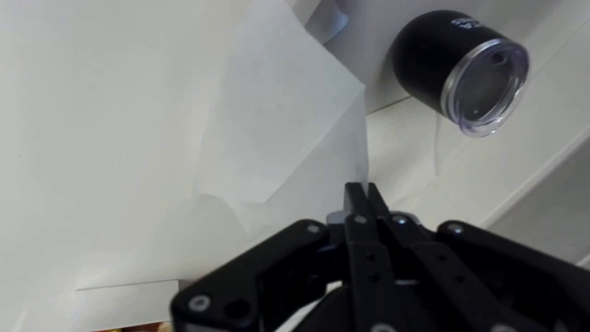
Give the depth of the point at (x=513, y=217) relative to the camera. 54.7 cm.
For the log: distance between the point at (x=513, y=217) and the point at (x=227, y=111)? 48.3 cm.
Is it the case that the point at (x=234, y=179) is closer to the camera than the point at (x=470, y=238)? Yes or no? No.
